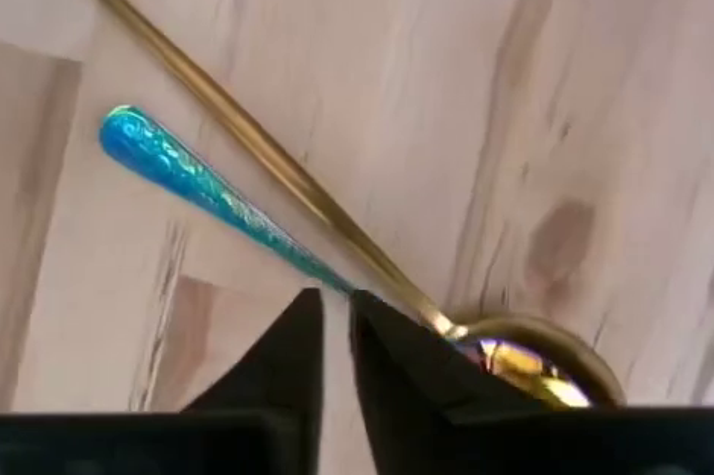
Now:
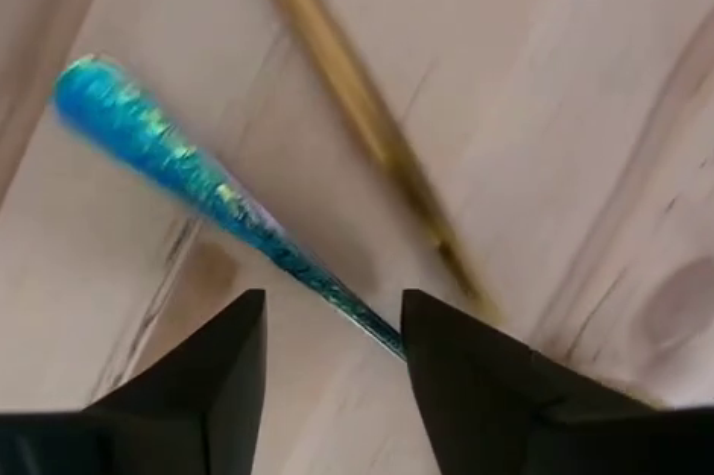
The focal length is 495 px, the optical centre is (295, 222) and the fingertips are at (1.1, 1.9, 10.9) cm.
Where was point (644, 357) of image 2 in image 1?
[543, 288]
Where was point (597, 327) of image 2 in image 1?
[498, 272]
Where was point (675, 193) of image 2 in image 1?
[526, 159]
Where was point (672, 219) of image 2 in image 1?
[530, 178]
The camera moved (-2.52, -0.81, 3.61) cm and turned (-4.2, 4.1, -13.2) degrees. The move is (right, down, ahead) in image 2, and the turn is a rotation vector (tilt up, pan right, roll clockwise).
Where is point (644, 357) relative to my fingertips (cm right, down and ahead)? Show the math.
Match in image 1: (543, 288)
Lens distortion: small
With the camera's turn undone = (543, 288) rotated by (4.2, -4.1, 13.2) degrees = (482, 299)
Shift in x = 482 - 644 = -162 px
Pixels from centre = 482 - 295 = 187 px
Depth = (focal length * move right - pixels from centre * move ahead) / shift = (495 * (-2.52) - 187 * 3.61) / (-162) = (-1247.4 - 675.07) / (-162) = -1922.47 / (-162) = 11.9 cm
Right of the camera = (x - centre x) * depth / focal length = (644 - 295) * 11.9 / 495 = 8.4 cm
Down from the camera = (y - centre y) * depth / focal length = (357 - 222) * 11.9 / 495 = 3.2 cm
Offset = (right, down, depth) - fingertips = (8.4, 3.2, 11.9) - (1.1, 1.9, 10.9) = (7.3, 1.3, 1.0) cm
Between the fingers? no
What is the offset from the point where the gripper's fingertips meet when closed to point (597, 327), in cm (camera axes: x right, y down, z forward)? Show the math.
Match in image 1: (498, 272)
Lens distortion: small
With the camera's turn undone = (498, 272) rotated by (4.2, -4.1, 13.2) degrees = (445, 275)
Shift in x = 445 - 597 = -152 px
Pixels from centre = 445 - 295 = 150 px
Depth = (focal length * move right - pixels from centre * move ahead) / shift = (495 * (-2.52) - 150 * 3.61) / (-152) = (-1247.4 - 541.5) / (-152) = -1788.9 / (-152) = 11.8 cm
Right of the camera = (x - centre x) * depth / focal length = (597 - 295) * 11.8 / 495 = 7.2 cm
Down from the camera = (y - centre y) * depth / focal length = (327 - 222) * 11.8 / 495 = 2.5 cm
Offset = (right, down, depth) - fingertips = (7.2, 2.5, 11.8) - (1.1, 1.9, 10.9) = (6.1, 0.6, 0.9) cm
Between the fingers? no
